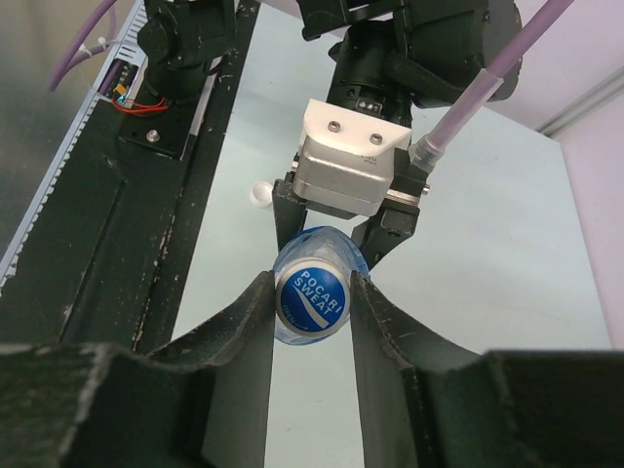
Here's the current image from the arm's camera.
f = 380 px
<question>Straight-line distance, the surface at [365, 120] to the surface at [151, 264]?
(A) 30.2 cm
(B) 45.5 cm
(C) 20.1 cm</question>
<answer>(A)</answer>
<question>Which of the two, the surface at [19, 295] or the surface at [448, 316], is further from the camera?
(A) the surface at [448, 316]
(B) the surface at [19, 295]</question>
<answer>(A)</answer>
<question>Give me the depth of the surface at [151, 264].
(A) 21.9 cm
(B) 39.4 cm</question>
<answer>(B)</answer>
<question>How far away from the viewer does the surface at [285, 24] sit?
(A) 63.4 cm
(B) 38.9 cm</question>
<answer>(A)</answer>
